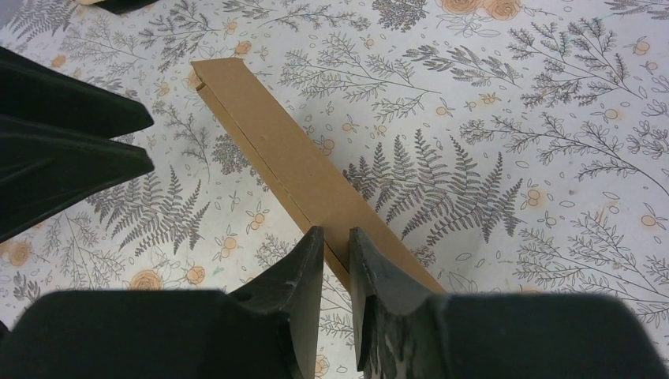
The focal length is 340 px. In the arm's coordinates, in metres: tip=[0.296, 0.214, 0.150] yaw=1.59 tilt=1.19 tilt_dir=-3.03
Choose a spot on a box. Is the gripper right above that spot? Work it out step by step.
Box: at (321, 201)
Where the gripper would land: (338, 237)
Error right in the image ≈ -0.009 m
Error up in the image ≈ 0.017 m
Image right, in the arm's axes = (cos(yaw), sin(yaw)) = (cos(1.59), sin(1.59)) = (-0.019, 1.000)
Image up, in the arm's axes = (-sin(yaw), cos(yaw)) = (-1.000, -0.019)
Move = error right * image right + error up * image up = -0.009 * (-0.019, 1.000) + 0.017 * (-1.000, -0.019) = (-0.017, -0.009) m
Goal = tip + move = (0.296, 0.214) + (-0.017, -0.009) = (0.279, 0.205) m
Distance to move = sqrt((-0.017)^2 + (-0.009)^2) = 0.019 m
Lined up (within 0.02 m)? 0.019 < 0.02, so yes
